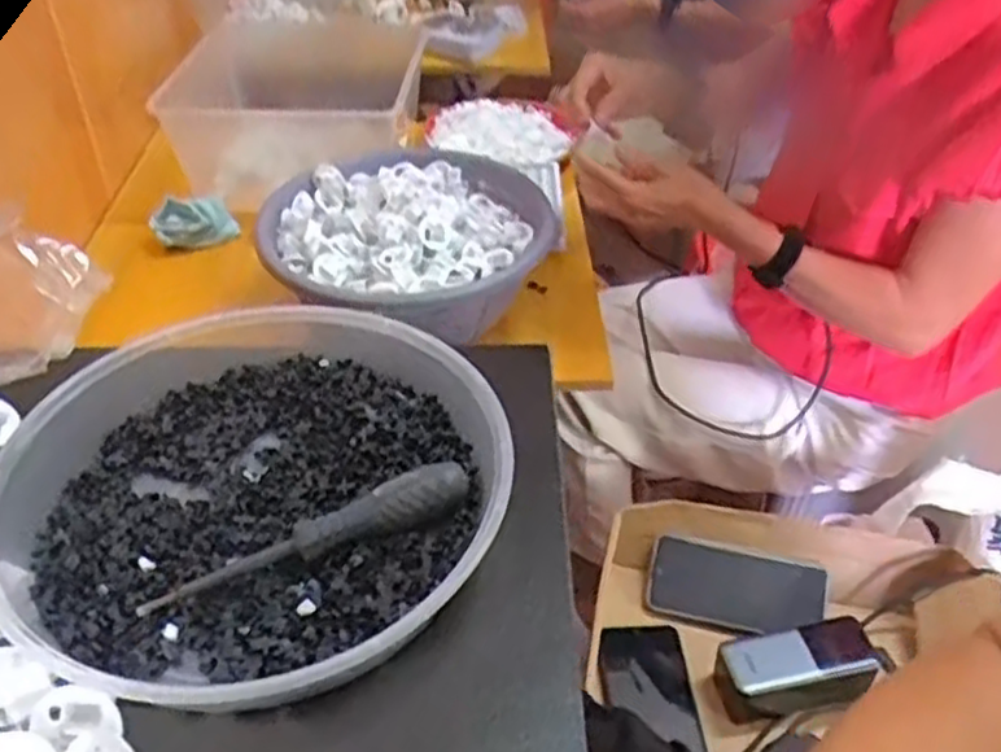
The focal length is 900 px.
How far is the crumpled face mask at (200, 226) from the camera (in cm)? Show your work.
Opposite edges: (148, 224), (238, 223)
Actual size across the view ≈ 10.7 cm
Size in pixels = √((238 − 148)² + (224 − 223)²) = 90 px
Distance from the camera = focal length × actual size / size in pixels = 900 × 10.7 / 90 = 107.0 cm
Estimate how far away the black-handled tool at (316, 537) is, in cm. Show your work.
Opposite edges: (139, 616), (469, 477)
Actual size across the view ≈ 15.7 cm
Size in pixels = √((469 − 139)² + (616 − 477)²) = 358 px
Distance from the camera = focal length × actual size / size in pixels = 900 × 15.7 / 358 = 39.5 cm
